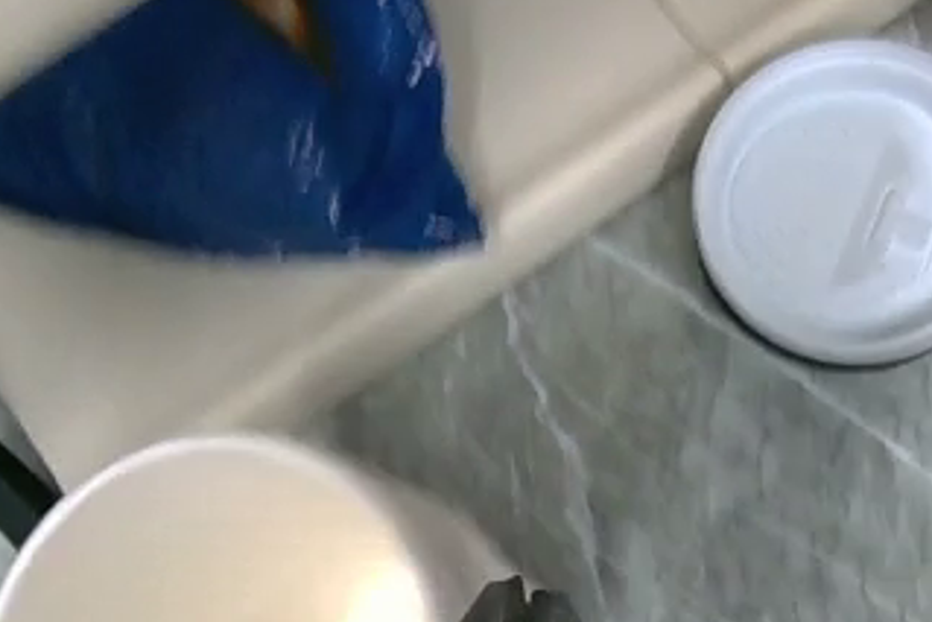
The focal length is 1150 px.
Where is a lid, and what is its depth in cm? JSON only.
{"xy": [863, 197], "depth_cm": 33.0}
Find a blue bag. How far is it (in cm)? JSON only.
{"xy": [252, 115], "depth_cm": 29.0}
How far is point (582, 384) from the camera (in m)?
0.355
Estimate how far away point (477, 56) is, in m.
0.344
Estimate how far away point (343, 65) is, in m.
0.288
